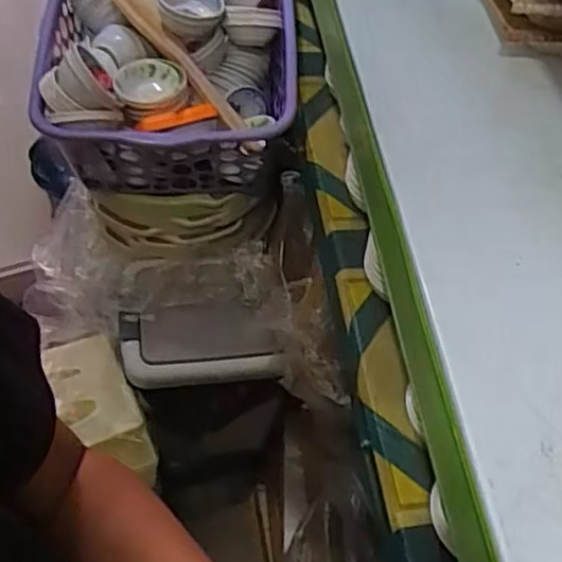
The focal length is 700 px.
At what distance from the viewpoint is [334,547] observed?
33.59 inches

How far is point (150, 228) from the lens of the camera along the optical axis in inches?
37.70

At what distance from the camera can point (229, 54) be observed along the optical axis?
94.9 centimetres

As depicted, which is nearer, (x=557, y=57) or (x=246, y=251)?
(x=557, y=57)

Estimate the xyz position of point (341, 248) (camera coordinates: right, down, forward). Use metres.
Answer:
(0.066, -0.035, 0.760)

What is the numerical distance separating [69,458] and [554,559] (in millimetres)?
308

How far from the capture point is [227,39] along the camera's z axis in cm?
94.0

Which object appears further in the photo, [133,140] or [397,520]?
[133,140]

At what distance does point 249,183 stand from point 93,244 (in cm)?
30.5

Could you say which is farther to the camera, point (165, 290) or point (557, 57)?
point (165, 290)

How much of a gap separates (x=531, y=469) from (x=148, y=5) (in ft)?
2.361

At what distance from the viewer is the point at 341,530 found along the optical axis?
2.781 feet

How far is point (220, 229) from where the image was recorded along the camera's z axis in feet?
3.188

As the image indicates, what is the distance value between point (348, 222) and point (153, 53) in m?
0.340

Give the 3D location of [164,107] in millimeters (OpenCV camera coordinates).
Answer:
(-139, -208, 835)

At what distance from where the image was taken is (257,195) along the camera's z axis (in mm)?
970

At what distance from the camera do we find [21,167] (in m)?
2.012

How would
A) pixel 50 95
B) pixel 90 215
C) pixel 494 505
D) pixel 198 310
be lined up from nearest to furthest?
pixel 494 505, pixel 50 95, pixel 198 310, pixel 90 215

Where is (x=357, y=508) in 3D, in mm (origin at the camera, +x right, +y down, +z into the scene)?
(91, 268, 833)

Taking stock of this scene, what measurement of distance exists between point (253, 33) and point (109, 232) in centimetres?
34.3

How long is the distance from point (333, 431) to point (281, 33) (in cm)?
54.0

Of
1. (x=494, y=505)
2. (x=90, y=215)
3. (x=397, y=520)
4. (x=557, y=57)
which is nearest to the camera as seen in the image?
(x=494, y=505)

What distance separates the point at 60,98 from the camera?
2.598 ft
